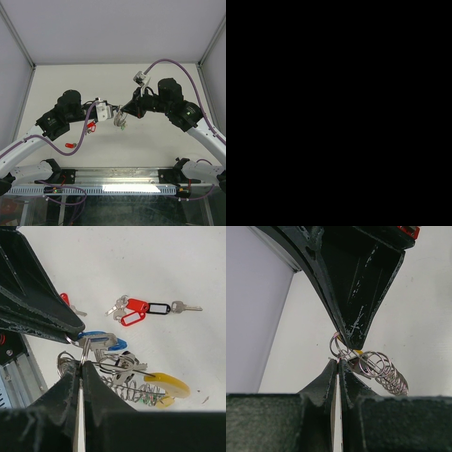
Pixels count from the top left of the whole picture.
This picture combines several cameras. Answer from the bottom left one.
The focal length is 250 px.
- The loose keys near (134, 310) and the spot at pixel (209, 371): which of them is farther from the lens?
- Probably the loose keys near (134, 310).
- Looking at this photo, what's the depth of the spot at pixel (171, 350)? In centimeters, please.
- Looks like 44.9 cm.
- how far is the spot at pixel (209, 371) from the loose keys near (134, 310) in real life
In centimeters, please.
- Around 16.8 cm.
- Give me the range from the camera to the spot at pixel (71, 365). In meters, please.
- Approximately 0.129 m.
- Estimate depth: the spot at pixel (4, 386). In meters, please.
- The spot at pixel (4, 386) sits about 0.514 m away.
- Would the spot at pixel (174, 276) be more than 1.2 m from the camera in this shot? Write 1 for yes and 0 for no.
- 0
